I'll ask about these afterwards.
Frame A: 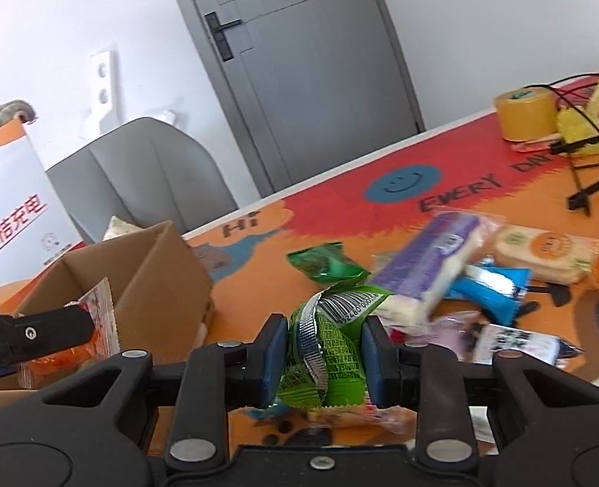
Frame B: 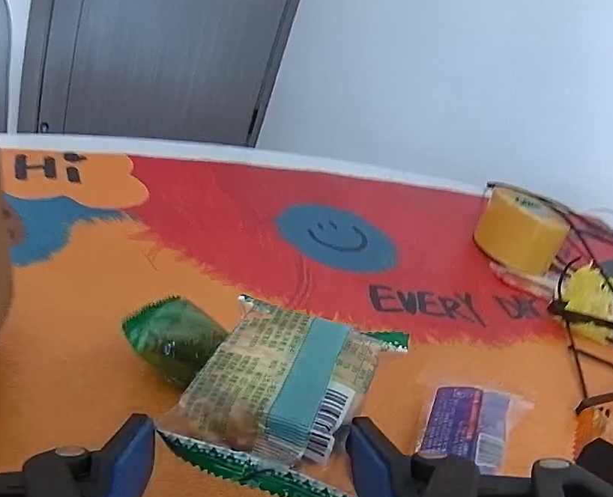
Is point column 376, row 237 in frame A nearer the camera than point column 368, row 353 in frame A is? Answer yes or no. No.
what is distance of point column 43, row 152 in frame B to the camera About 1.3 feet.
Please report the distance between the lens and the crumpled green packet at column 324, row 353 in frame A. 0.4 feet, roughly.
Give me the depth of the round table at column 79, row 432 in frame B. 0.7 feet.
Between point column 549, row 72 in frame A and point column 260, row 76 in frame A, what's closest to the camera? It's point column 549, row 72 in frame A.
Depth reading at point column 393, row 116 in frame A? Roughly 6.6 feet.
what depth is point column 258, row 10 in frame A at Close to 5.6 feet.
